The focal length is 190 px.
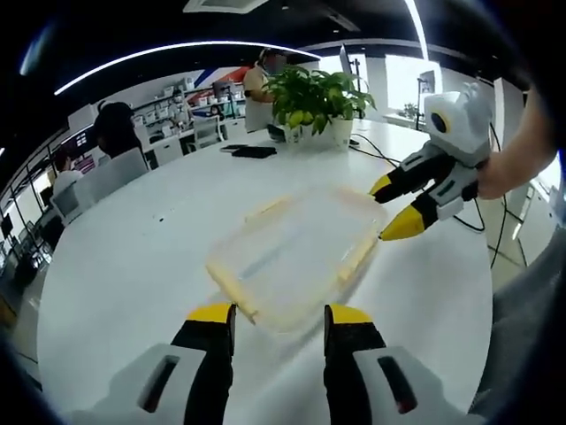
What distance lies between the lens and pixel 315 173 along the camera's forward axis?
1.453ft

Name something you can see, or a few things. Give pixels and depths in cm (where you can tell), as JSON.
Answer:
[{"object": "potted plant", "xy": [320, 104], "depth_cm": 50.3}, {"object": "wide white desk", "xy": [132, 266], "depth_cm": 23.6}, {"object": "clear plastic food container", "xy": [296, 258]}]

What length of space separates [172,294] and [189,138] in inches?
116.39

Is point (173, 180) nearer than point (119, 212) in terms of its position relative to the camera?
No

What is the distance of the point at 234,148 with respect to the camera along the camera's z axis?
73.7cm

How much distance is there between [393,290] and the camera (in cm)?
17.2

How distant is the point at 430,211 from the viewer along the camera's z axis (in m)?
0.13

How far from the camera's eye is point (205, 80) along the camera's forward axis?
3.93 m

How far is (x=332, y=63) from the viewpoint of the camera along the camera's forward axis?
4.08m

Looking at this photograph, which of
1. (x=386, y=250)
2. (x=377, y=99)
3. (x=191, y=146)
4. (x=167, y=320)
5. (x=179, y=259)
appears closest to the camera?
(x=167, y=320)

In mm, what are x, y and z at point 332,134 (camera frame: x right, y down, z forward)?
(175, -287, 566)

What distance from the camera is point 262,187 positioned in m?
0.41

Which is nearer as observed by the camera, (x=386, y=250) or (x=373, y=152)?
(x=386, y=250)

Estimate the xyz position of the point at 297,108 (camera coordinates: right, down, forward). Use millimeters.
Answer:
(56, -354, 519)

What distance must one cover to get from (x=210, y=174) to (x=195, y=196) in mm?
131

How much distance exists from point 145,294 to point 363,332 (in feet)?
0.85

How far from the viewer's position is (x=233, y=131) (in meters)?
2.82

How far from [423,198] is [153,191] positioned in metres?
0.65
